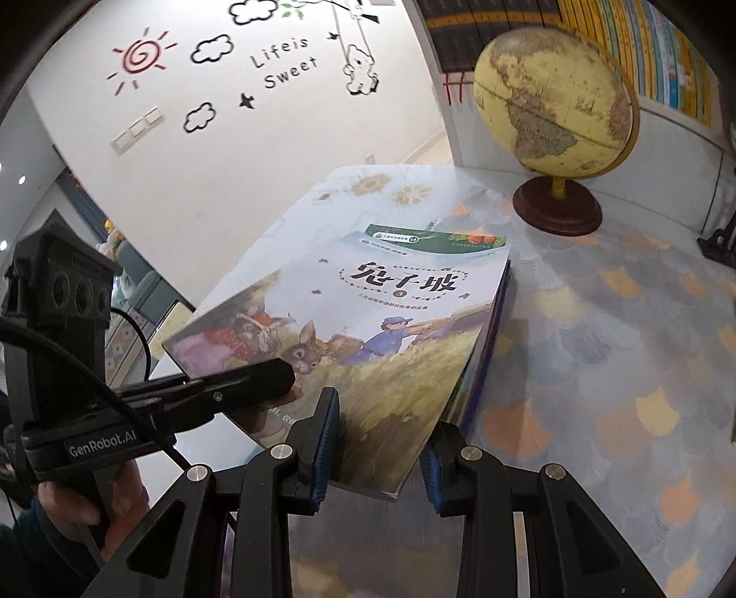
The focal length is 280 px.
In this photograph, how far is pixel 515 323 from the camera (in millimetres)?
240

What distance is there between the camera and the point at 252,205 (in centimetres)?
125.0

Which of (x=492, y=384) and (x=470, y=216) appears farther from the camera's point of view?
(x=470, y=216)

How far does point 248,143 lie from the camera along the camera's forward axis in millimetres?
1081

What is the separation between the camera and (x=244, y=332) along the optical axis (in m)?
0.159

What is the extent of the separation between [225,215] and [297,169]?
19.37 inches

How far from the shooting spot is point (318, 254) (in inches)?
9.15

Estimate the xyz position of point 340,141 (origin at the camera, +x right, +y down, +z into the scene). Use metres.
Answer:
(-0.192, -1.152, 1.490)

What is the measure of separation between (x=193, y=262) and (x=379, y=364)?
52.59 inches

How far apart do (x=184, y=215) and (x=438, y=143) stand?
89.25 inches

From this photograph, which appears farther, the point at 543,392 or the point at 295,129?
the point at 295,129

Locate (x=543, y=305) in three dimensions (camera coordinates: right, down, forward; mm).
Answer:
(168, -21, 240)

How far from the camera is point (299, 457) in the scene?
75mm

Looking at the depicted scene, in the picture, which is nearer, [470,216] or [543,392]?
[543,392]

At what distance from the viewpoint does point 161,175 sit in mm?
834

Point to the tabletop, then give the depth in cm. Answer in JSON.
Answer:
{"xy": [598, 345], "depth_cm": 19.6}

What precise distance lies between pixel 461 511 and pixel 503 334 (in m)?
0.205

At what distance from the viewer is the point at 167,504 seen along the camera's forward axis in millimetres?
47
